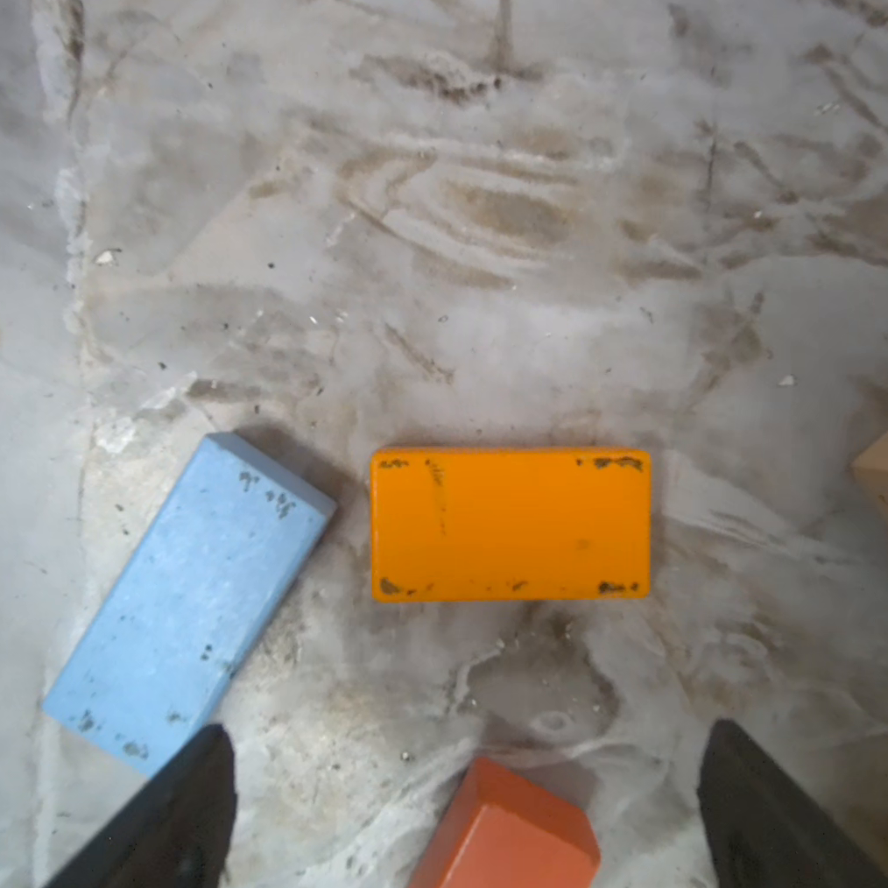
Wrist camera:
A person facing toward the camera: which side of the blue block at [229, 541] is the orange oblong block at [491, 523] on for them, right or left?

left

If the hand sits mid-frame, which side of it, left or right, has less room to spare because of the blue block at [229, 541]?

left

